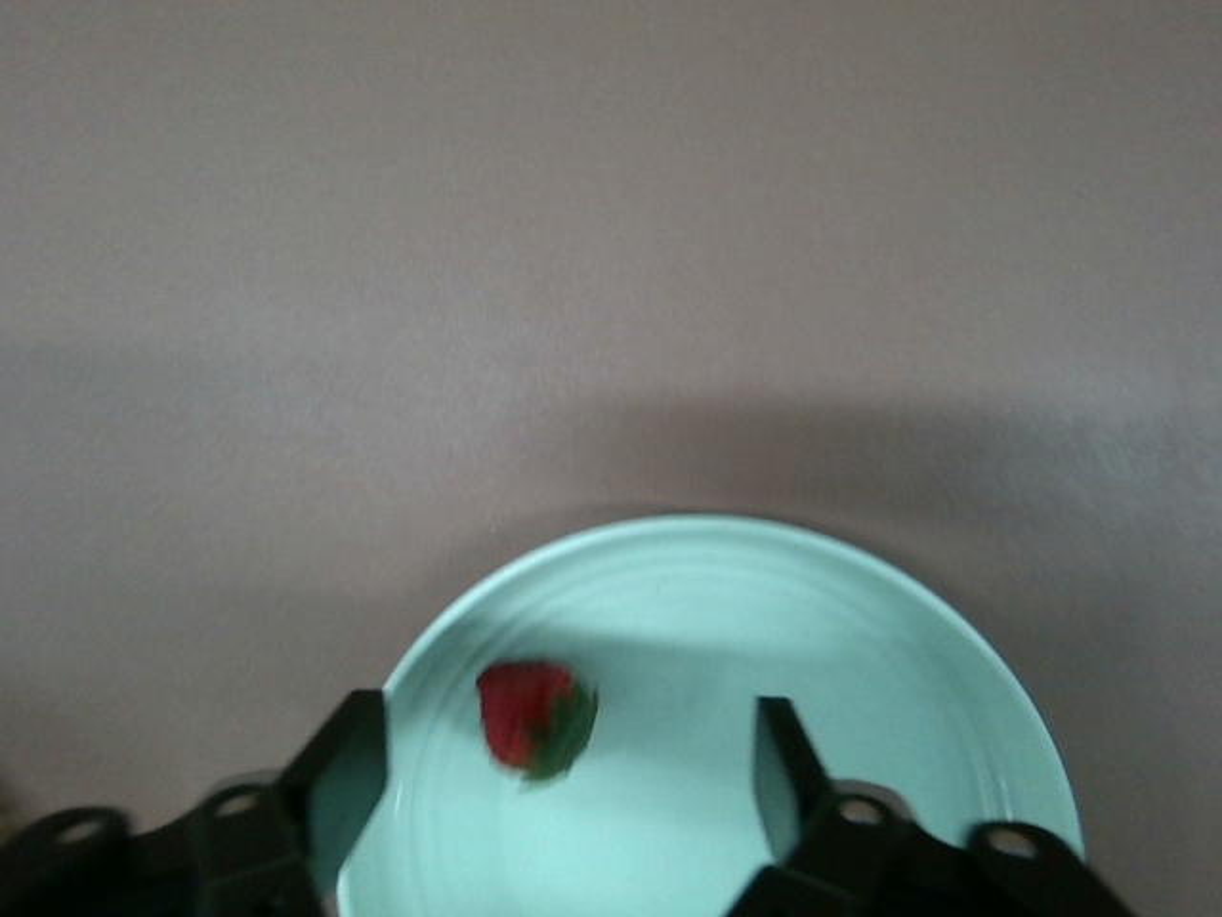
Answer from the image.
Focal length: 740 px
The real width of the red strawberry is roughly 3.1 cm.
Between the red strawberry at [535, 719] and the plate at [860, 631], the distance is 9.3 cm.
